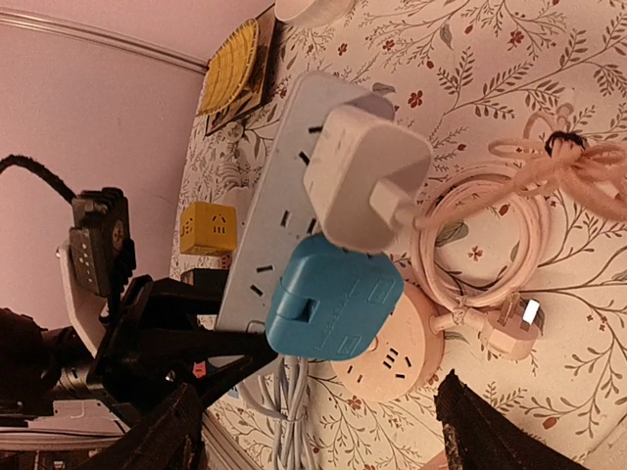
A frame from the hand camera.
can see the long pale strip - Yes.
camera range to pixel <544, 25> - 18.2 cm.
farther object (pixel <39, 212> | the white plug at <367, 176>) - Pixel <39, 212>.
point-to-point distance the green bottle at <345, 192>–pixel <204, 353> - No green bottle in view.
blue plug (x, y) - <333, 304>
